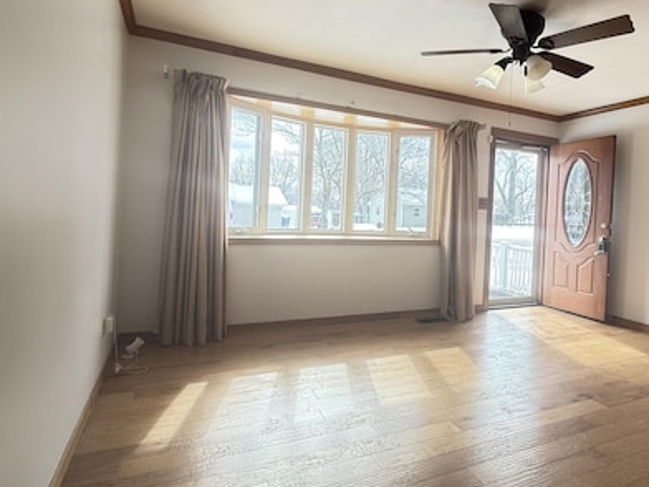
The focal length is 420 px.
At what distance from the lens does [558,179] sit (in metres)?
4.77

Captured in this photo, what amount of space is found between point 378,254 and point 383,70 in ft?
6.00

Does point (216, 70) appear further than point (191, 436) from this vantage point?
Yes

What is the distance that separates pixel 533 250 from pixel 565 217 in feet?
2.20

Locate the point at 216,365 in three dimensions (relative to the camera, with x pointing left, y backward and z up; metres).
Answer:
(0.73, -3.26, -0.86)

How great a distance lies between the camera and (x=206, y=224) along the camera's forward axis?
3.63m

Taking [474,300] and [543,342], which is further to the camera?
[474,300]

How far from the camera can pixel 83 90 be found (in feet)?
6.80

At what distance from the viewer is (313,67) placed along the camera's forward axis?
3.94 metres

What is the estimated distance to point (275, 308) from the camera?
411 centimetres

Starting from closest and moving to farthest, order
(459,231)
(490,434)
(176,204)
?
(490,434) < (176,204) < (459,231)

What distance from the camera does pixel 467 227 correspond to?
442 centimetres

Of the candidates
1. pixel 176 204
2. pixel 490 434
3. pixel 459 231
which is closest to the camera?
pixel 490 434

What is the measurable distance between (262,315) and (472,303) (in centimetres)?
223

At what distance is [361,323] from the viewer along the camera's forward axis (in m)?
4.29

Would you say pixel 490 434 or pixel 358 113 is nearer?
pixel 490 434

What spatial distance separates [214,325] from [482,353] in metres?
2.25

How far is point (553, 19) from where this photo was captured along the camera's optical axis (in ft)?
8.38

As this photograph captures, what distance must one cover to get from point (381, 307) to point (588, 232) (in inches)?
99.1

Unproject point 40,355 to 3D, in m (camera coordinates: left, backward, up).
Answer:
(0.95, -1.68, -0.37)

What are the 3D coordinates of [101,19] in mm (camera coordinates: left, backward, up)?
(1147, -2416, 1201)

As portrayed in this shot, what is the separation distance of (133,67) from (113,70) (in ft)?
2.56

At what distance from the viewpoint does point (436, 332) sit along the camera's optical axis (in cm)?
401
